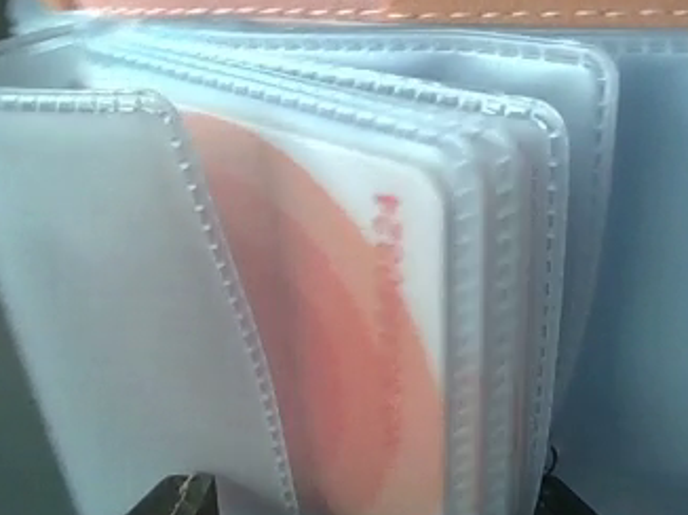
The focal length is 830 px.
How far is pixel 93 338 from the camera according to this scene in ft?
0.315

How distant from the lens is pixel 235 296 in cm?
8.3

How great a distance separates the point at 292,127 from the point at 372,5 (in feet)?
0.071

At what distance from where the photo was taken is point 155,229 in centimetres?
8.2

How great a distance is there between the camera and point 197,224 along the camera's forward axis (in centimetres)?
8.0

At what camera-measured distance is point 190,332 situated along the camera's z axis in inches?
3.47

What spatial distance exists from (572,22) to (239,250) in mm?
40

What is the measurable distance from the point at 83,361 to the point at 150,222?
0.087 ft

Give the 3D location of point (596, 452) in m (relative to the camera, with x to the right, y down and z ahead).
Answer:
(0.031, 0.024, 0.104)

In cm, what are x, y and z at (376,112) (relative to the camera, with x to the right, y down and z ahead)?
(0.3, -1.2, 7.0)

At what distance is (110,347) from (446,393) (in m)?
0.040

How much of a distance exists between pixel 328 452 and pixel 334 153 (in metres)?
0.037

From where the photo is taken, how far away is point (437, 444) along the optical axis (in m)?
0.080

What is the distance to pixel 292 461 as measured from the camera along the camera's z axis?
9.5cm

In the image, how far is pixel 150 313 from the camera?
0.293 feet

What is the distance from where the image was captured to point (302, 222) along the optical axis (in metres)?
0.074

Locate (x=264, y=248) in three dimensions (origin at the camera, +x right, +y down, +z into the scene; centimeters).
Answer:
(-0.7, -0.1, 7.8)

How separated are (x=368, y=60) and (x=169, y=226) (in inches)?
1.00
